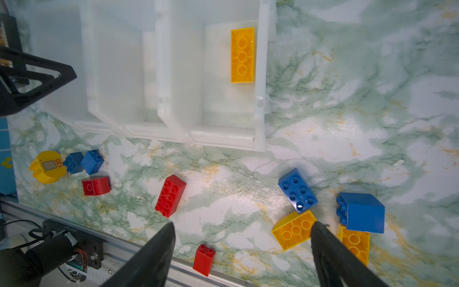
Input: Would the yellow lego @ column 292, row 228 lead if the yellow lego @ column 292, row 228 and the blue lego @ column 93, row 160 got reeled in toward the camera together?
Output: Yes.
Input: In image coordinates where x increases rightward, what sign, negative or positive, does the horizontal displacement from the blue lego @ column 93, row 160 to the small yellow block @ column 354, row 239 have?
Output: Positive.
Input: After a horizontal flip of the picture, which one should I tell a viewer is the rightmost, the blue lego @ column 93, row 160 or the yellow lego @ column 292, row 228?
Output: The blue lego.
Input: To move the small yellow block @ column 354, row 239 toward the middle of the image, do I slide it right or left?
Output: Left.
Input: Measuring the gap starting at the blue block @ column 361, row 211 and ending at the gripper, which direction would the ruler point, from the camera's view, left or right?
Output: Left.
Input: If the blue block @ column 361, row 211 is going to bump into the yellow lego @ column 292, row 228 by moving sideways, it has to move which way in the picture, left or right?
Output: Left.
